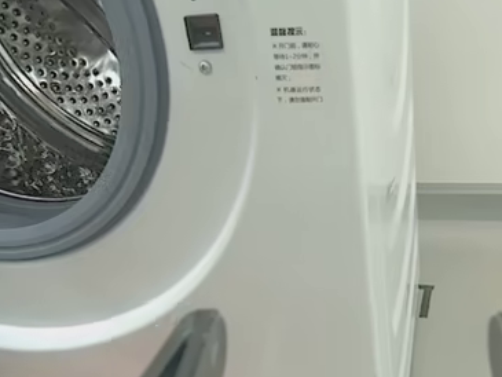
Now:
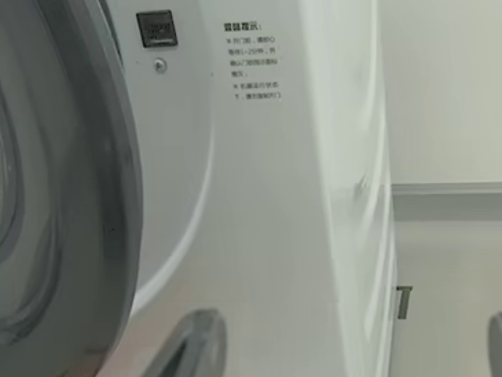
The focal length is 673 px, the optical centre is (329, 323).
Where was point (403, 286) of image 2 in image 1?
[425, 285]
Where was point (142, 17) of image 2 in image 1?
[189, 20]
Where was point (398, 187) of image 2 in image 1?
[423, 186]
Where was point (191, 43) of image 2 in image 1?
[237, 46]
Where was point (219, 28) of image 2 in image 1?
[265, 32]
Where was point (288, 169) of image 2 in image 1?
[326, 171]
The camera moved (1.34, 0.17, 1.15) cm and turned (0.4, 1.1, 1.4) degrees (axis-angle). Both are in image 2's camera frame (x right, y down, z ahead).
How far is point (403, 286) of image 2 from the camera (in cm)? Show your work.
In image 1: (425, 285)
Lens distortion: small
Without the rotation = (425, 285) rotated by (-0.4, -1.1, -1.4) degrees = (411, 288)
Parallax in x = 411 - 403 = 8 px, too small to triangulate
Estimated depth ≈ 100.8 cm
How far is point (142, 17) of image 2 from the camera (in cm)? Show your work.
In image 1: (189, 20)
Lens distortion: small
Without the rotation = (189, 20) rotated by (-0.4, -1.1, -1.4) degrees = (169, 28)
Parallax in x = 169 - 142 = 27 px
Pixels from centre = 169 - 329 = -160 px
Depth = (focal length × move right - pixels from centre × move ahead) / parallax = (673 × 1.34 - (-160) × 1.15) / 27 = (901.82 - (-184)) / 27 = 1085.82 / 27 = 40.2 cm
